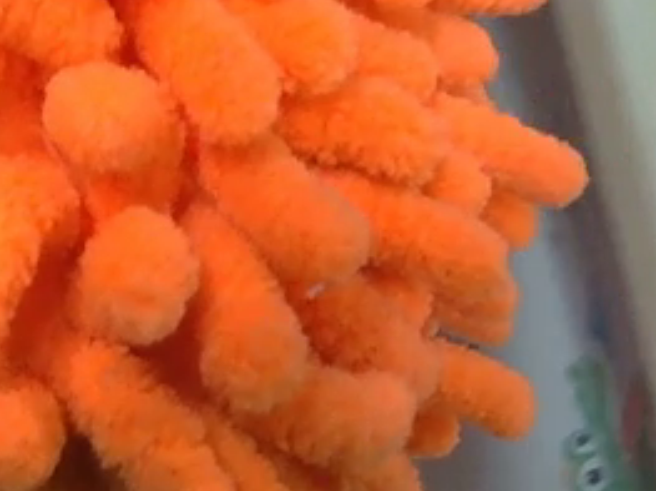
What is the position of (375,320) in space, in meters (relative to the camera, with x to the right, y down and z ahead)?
(0.004, 0.007, 0.094)

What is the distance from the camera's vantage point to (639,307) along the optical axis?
0.705 ft

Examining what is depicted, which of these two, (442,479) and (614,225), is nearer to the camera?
(614,225)

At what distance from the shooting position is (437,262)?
0.097 m

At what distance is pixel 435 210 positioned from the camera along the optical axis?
0.318 feet

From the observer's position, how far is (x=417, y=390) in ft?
0.319

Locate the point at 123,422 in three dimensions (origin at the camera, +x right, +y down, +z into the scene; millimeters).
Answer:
(-17, 15, 81)

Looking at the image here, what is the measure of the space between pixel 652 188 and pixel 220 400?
146 millimetres

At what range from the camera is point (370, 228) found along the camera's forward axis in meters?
0.091

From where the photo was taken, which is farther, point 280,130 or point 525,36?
point 525,36

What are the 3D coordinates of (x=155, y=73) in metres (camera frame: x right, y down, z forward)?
(-0.014, -0.014, 0.081)

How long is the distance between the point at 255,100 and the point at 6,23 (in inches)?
0.80

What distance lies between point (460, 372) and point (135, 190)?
0.044 metres

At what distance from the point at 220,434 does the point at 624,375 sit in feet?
0.941

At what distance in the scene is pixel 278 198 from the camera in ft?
0.277

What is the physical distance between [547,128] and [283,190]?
11.13 inches

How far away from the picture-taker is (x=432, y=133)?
0.306 feet

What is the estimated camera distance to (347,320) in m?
0.092

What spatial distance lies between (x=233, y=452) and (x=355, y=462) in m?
0.012

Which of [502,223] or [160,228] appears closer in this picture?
[160,228]

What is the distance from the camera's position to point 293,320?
0.085m

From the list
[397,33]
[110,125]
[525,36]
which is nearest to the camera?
[110,125]

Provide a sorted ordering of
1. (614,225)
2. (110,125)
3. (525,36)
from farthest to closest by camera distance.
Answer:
(525,36), (614,225), (110,125)
